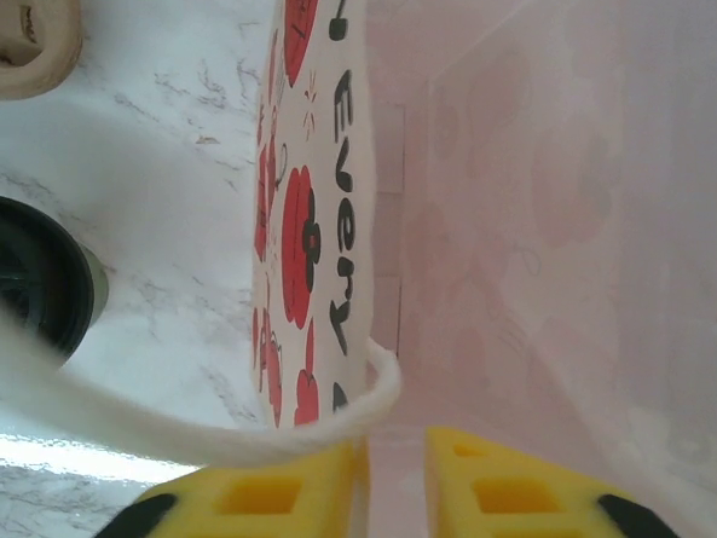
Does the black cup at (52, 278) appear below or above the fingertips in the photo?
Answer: above
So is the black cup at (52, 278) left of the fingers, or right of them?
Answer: left
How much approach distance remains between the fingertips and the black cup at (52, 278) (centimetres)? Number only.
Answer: 10.4
